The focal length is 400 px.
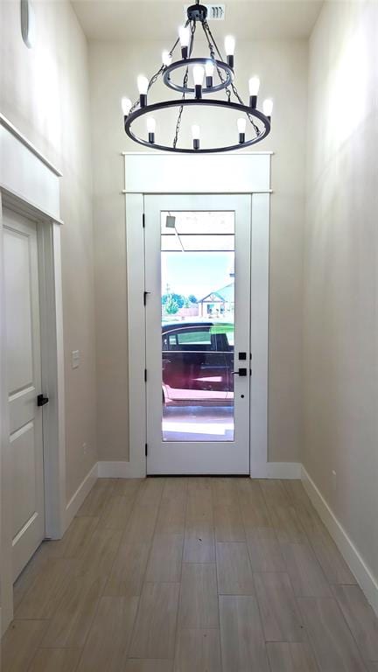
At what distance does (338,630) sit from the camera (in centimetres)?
185

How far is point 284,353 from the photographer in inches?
136

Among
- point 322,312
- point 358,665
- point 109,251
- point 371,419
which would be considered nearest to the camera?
point 358,665

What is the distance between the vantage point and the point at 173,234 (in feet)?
11.2

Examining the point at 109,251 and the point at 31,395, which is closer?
the point at 31,395

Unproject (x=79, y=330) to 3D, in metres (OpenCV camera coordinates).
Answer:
(-0.84, -0.04, 3.06)

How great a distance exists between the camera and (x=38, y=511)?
2496 mm

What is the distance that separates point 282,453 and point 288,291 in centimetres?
141

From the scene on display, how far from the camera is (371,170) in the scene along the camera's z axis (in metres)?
2.07

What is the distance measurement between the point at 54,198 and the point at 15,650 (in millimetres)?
2357

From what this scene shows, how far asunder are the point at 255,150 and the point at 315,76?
0.67m

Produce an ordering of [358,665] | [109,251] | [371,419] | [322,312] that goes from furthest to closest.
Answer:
[109,251] → [322,312] → [371,419] → [358,665]

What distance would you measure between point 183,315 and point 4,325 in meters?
1.80

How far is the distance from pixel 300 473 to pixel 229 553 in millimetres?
1254

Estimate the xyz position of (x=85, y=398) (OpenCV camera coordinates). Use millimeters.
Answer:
(-825, 498, 3189)

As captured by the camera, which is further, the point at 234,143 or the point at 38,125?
the point at 234,143

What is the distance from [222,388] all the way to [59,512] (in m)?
1.61

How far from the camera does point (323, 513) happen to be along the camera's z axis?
280 cm

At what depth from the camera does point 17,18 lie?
2.01 meters

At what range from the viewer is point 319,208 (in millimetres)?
2959

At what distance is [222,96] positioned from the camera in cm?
330

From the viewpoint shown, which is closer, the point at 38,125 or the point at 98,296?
the point at 38,125

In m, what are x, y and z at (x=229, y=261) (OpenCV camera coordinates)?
(0.35, -0.64, 3.44)
